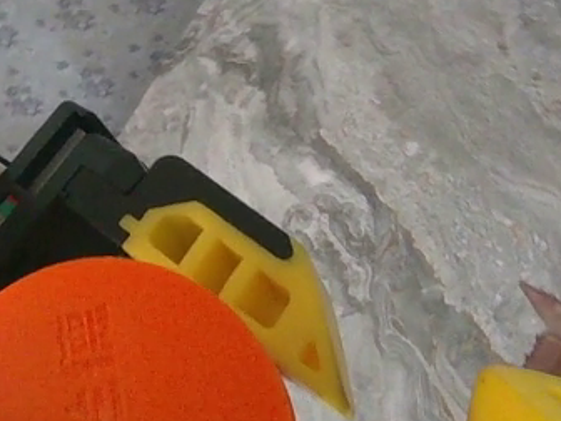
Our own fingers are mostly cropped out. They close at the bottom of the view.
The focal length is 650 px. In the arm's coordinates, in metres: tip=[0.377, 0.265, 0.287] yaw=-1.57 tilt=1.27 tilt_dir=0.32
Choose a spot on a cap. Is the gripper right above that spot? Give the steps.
Cap: at (99, 413)
Where the gripper would land: (206, 403)
Gap right in the picture ~ -0.001 m
Gap up in the picture ~ -0.005 m
Picture right, in the arm's axes = (cos(yaw), sin(yaw)) = (cos(-1.57), sin(-1.57)) = (0.001, -1.000)
Picture up, in the arm's axes = (-sin(yaw), cos(yaw)) = (1.000, 0.001)
Move = gap right * picture right + gap up * picture up = -0.001 * (0.001, -1.000) + (-0.005) * (1.000, 0.001) = (-0.005, 0.001) m
New position = tip + move = (0.377, 0.265) + (-0.005, 0.001) = (0.372, 0.266) m
Distance to move = sqrt((-0.005)**2 + 0.001**2) = 0.005 m
Lined up (within 0.02 m)? 0.005 < 0.02, so yes
